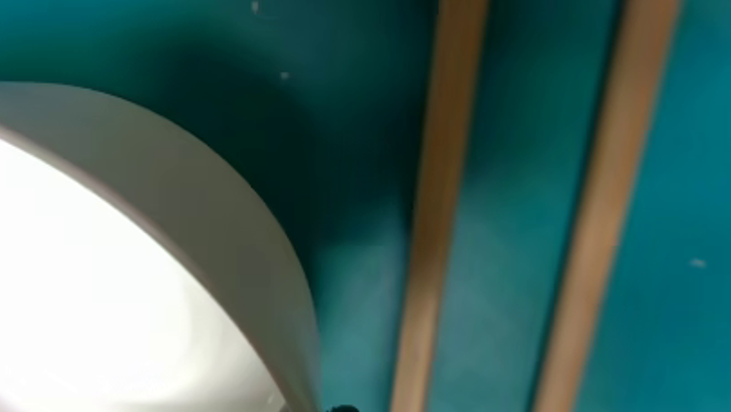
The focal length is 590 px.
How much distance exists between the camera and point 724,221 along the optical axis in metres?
0.11

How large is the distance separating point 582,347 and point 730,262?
1.25 inches

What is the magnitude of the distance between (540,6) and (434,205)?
0.127ft

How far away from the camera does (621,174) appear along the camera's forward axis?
4.22 inches

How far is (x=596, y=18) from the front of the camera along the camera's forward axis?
0.10 m

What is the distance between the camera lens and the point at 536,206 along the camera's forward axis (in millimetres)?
113

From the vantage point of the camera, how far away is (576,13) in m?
0.10

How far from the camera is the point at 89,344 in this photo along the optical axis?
0.14 m

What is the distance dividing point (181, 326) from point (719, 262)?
0.363 ft

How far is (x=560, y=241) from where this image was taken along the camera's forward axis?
0.381 feet

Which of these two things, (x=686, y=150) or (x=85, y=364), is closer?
(x=686, y=150)

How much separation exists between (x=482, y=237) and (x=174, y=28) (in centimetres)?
7.0

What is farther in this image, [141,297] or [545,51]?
[141,297]

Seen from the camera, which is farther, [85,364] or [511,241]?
[85,364]

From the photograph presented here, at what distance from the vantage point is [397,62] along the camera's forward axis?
0.10 meters

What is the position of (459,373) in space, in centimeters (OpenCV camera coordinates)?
(2.0, 3.7, 13.0)

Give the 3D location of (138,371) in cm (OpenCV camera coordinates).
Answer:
(-5.5, 4.0, 13.8)

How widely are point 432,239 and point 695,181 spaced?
48mm

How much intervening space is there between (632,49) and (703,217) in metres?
0.04

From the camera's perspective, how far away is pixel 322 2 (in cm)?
10.1

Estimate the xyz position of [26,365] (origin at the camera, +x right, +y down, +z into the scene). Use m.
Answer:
(-0.084, 0.039, 0.136)
